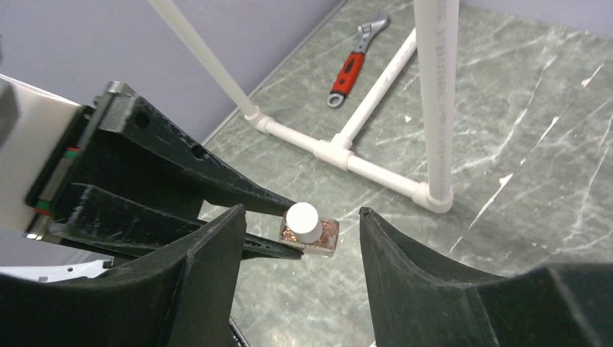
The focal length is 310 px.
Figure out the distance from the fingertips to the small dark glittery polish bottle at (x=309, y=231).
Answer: 0.4 in
